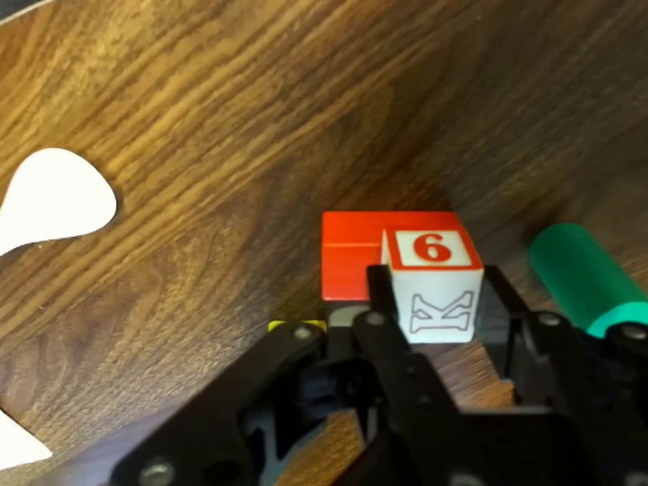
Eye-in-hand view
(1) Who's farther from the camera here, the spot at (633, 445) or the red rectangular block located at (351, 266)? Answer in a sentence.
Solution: The red rectangular block located at (351, 266) is the more distant one.
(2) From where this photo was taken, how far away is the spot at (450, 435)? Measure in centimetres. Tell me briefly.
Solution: About 7.8 centimetres from the camera.
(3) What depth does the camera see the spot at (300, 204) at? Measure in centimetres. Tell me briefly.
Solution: 21.9 centimetres, roughly.
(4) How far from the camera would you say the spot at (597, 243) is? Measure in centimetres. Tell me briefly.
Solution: Depth: 21.1 centimetres.
